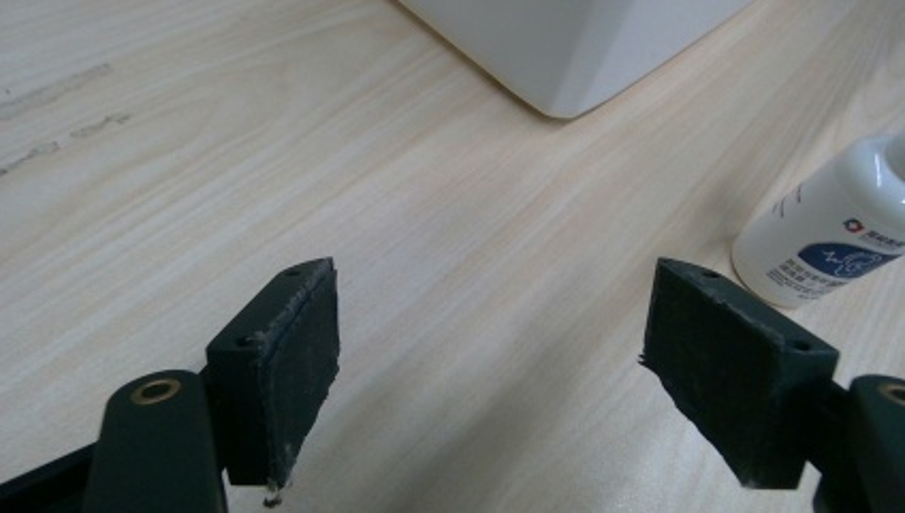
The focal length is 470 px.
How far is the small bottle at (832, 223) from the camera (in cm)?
13.0
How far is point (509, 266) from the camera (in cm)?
15.0
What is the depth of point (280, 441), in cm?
6.8
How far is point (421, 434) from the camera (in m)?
0.122
